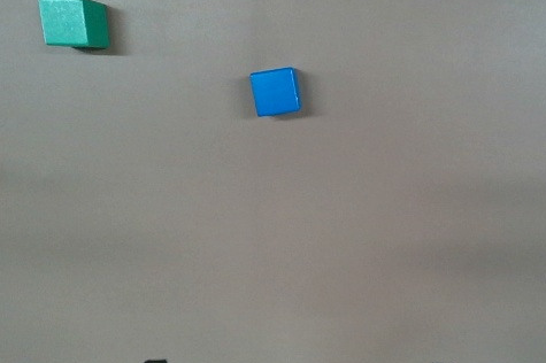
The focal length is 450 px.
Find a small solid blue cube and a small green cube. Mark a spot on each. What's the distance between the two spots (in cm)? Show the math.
Small solid blue cube: at (276, 92), depth ~ 51.0 cm
Small green cube: at (74, 23), depth ~ 48.2 cm
Offset across the image ~ 22.9 cm
Depth offset = 51.0 - 48.2 = 2.8 cm
Total distance = sqrt(offset across the image**2 + depth offset**2) = sqrt(22.9**2 + 2.8**2) = 23.1 cm
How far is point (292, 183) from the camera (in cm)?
59.0
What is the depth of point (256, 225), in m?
0.61
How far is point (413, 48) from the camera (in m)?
0.54
